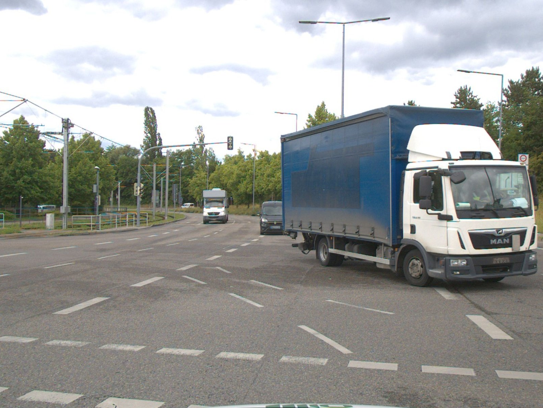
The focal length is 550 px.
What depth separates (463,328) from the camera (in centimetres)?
724

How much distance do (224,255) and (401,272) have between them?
8.66 metres

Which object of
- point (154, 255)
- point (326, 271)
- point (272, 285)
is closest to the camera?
point (272, 285)

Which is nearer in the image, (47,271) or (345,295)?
(345,295)

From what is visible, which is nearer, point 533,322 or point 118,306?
point 533,322

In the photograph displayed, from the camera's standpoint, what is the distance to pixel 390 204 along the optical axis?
39.7ft

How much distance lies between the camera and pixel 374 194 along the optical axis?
484 inches

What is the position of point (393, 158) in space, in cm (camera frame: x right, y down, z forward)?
(272, -96, 1220)

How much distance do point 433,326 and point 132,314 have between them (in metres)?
4.36

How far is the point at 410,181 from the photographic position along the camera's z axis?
10719mm

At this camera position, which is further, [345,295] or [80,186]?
[80,186]

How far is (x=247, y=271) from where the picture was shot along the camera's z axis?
1384 centimetres

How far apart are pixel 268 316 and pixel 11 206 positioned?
71.4m

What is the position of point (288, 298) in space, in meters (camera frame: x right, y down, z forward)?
(0.31, 1.59, 9.75)

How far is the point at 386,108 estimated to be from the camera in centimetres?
1236

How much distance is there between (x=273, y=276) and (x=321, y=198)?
294 cm

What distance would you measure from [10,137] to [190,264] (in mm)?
54541

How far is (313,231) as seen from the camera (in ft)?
50.9

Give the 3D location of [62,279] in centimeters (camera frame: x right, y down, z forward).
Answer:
(-467, 162, 1234)

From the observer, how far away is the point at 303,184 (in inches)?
629

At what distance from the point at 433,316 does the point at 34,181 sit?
59.5 metres

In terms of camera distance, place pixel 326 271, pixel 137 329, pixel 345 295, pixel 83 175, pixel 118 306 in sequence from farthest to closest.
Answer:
pixel 83 175, pixel 326 271, pixel 345 295, pixel 118 306, pixel 137 329

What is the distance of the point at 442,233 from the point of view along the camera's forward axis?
10523mm
